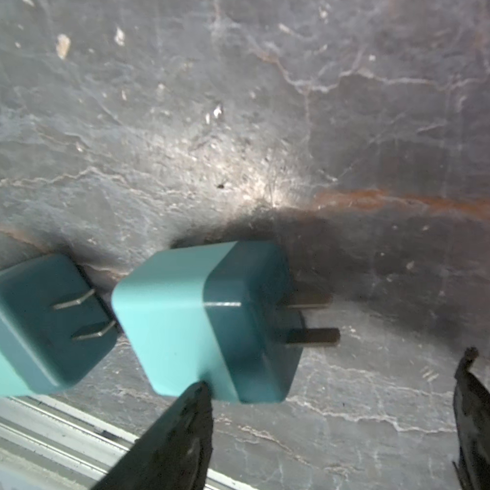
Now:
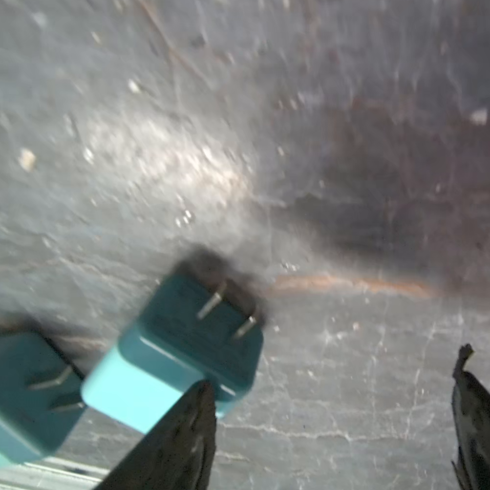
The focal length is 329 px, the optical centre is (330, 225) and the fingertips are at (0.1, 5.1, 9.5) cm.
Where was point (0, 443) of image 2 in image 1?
[19, 364]
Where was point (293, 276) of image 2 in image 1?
[335, 190]
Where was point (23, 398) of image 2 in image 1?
[45, 319]
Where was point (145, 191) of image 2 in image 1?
[175, 79]
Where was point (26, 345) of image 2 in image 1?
[55, 265]
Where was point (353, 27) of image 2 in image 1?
out of view
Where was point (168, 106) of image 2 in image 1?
out of view
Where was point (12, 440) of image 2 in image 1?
[31, 363]
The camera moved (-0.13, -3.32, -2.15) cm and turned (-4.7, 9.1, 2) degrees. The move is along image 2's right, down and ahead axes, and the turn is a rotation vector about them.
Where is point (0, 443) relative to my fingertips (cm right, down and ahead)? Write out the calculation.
In image 1: (19, 364)
Lens distortion: small
Corrected for the turn = (19, 364) rotated by (4.7, -9.1, -2) degrees = (-78, 369)
Parallax in x = -78 - 0 = -78 px
Pixels from centre = -78 - 330 = -408 px
Depth = (focal length × move right - pixels from centre × move ahead) / parallax = (329 × (-0.13) - (-408) × (-2.15)) / (-78) = (-42.77 - 877.2) / (-78) = -919.97 / (-78) = 11.8 cm
Right of the camera ≈ -11.9 cm
Down from the camera ≈ 7.3 cm
From the fingertips = (right, down, depth) - fingertips = (-11.9, 7.3, 11.8) - (0.1, 5.1, 9.5) = (-12.0, 2.2, 2.3) cm
Between the fingers? no
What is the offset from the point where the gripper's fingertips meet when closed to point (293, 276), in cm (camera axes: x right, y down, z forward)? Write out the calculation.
In image 1: (335, 190)
Lens distortion: small
Corrected for the turn = (335, 190) rotated by (4.7, -9.1, -2) degrees = (280, 163)
Parallax in y = 163 - 276 = -113 px
Pixels from centre = 163 - 225 = -62 px
Depth = (focal length × move down - pixels from centre × move ahead) / parallax = (329 × (-3.32) - (-62) × (-2.15)) / (-113) = (-1092.28 - 133.3) / (-113) = -1225.58 / (-113) = 10.8 cm
Right of the camera ≈ -1.2 cm
Down from the camera ≈ 1.5 cm
From the fingertips = (right, down, depth) - fingertips = (-1.2, 1.5, 10.8) - (0.1, 5.1, 9.5) = (-1.3, -3.6, 1.3) cm
Between the fingers? no
